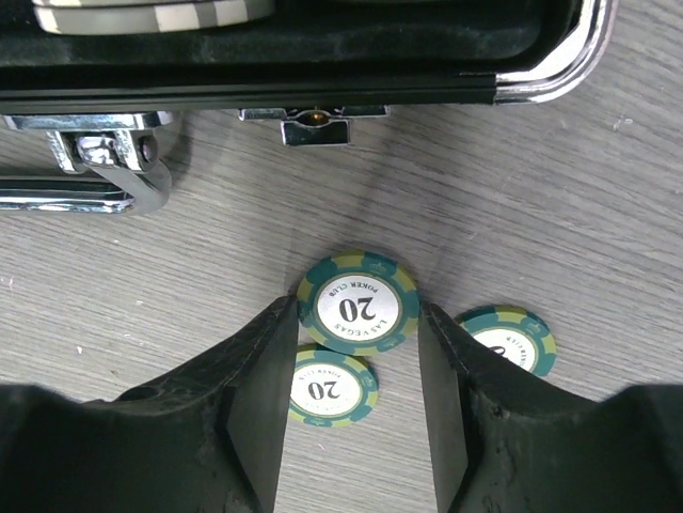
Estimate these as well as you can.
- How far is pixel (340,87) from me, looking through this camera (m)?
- Approx. 0.08 m.
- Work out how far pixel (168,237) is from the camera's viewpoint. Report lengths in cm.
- Approx. 14 cm.
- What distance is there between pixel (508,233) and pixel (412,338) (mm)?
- Approx. 48 mm.
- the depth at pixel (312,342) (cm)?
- Approx. 16 cm.
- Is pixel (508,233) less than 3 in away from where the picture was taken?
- No.
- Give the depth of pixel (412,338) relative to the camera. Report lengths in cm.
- Approx. 16 cm.
